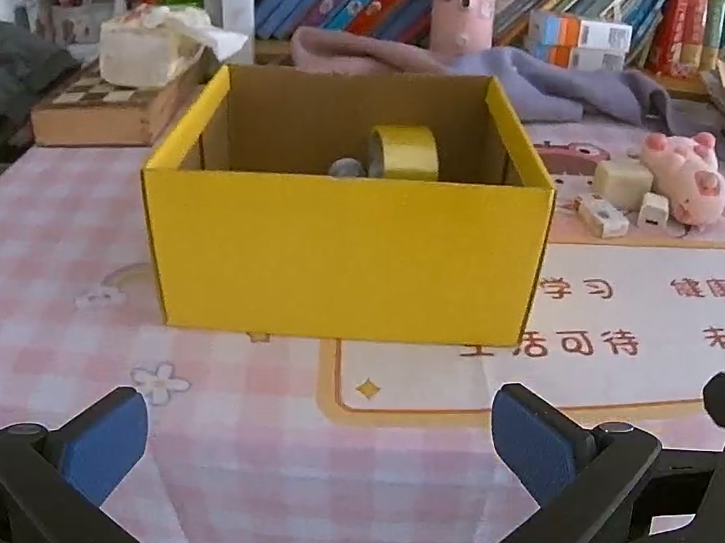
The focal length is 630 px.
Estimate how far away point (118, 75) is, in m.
0.662
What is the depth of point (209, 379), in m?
0.370
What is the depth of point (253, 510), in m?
0.363
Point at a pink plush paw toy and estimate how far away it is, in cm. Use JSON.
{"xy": [685, 166], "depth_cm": 51.5}
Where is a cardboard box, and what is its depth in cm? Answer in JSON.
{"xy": [266, 245], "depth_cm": 36.5}
